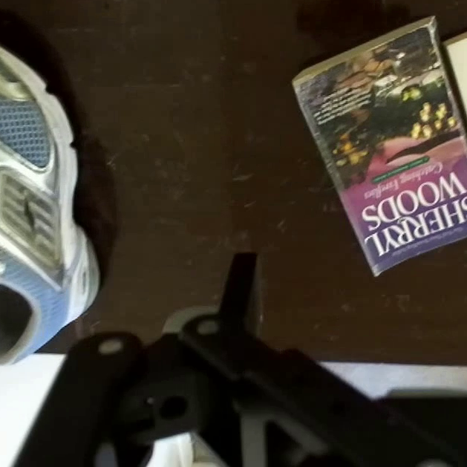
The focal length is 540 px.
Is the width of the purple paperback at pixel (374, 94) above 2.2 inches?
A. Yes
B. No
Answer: A
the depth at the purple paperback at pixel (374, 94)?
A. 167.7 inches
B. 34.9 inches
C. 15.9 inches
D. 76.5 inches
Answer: C
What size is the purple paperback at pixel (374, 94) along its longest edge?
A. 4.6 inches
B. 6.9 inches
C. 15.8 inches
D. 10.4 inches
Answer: B
